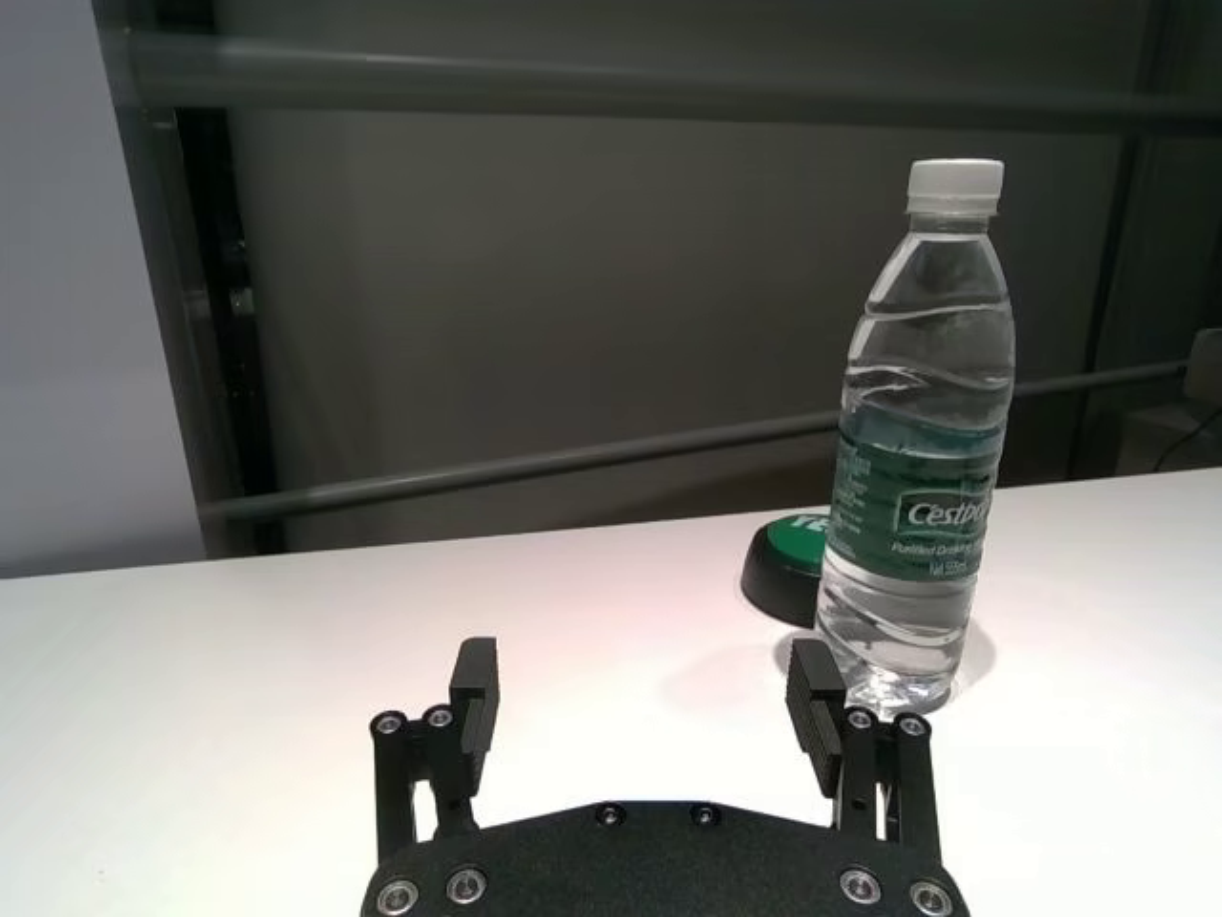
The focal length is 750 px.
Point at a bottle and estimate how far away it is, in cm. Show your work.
Location: (930, 354)
Endpoints: (841, 422), (999, 449)
Size in the image = sqrt((999 - 841)**2 + (449 - 422)**2) = 160 px
Actual size ~ 5.8 cm
Depth = focal length * actual size / size in the image = 750 * 5.8 / 160 = 27.2 cm
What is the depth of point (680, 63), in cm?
85.0
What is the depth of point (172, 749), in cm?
29.6
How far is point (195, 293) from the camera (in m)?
0.687
